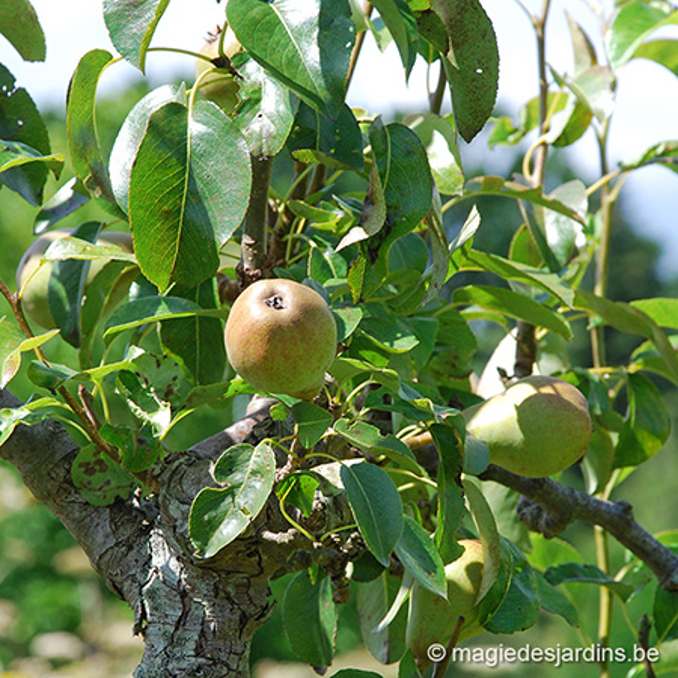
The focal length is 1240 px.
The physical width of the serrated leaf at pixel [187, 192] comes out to 5.9 cm.
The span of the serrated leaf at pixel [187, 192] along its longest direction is 9.6 cm.
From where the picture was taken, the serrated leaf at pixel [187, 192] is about 62.1 cm away.
